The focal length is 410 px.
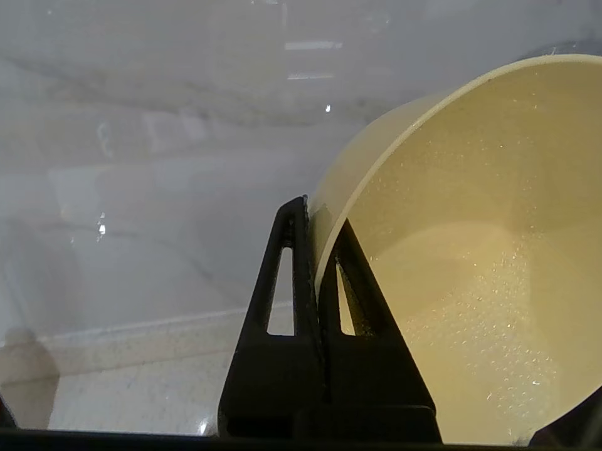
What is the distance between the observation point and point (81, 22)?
0.32 meters

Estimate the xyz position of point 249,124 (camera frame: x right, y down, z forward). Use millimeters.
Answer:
(-49, -95, 384)

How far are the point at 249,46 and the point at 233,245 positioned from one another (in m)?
0.20

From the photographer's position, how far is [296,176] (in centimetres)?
41.9

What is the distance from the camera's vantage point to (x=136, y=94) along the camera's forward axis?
1.145 feet

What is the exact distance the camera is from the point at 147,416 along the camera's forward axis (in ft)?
1.30

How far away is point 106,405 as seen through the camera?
0.41 meters

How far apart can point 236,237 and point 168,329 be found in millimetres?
137

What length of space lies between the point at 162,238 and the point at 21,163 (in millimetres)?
146

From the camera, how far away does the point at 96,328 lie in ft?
1.45

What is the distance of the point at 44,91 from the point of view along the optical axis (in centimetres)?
33.1

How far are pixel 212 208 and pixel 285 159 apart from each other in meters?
0.09

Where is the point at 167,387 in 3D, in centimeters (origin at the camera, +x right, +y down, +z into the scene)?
(-14.5, 17.6, 42.8)

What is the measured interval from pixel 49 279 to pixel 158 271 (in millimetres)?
114

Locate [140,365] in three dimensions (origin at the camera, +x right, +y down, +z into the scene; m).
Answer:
(-0.185, 0.162, 0.453)

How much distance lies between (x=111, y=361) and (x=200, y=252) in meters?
0.17

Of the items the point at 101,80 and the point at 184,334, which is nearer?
the point at 101,80

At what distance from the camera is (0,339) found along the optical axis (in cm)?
42.2

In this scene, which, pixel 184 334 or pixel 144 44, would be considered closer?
pixel 144 44

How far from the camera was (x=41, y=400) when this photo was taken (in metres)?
0.41
